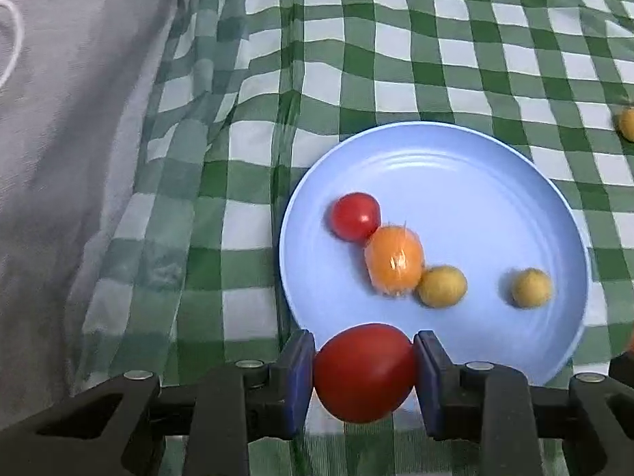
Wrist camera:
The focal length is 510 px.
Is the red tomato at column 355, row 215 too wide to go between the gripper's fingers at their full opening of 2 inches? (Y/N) N
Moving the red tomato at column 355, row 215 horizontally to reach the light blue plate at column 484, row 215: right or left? right
